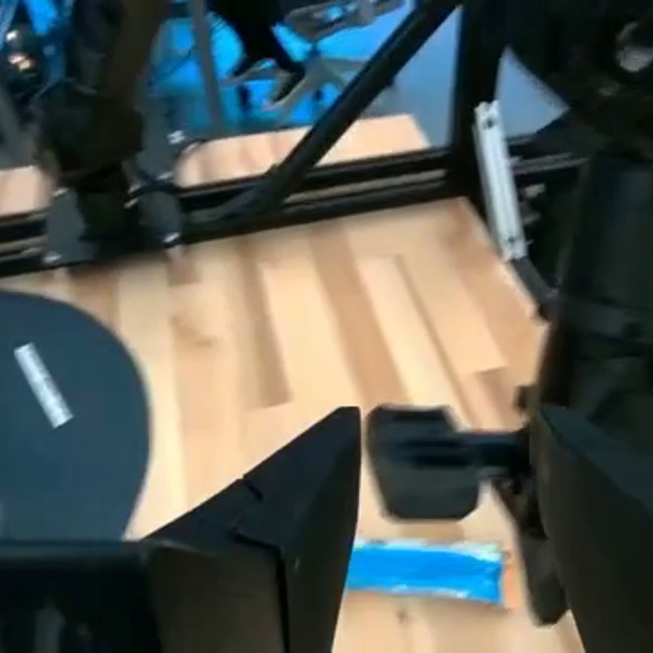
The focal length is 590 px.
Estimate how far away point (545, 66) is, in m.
0.171
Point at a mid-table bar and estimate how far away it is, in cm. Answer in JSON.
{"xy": [427, 572], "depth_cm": 36.4}
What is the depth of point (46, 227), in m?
0.563
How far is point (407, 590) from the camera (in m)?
0.363
